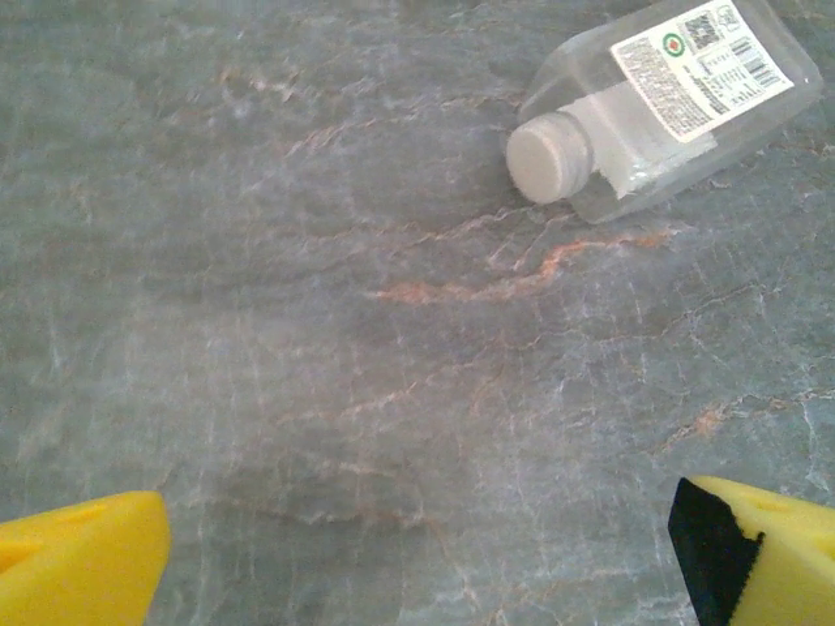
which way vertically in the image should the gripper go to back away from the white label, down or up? Down
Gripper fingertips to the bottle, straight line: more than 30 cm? Nope
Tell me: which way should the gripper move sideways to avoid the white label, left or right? Left
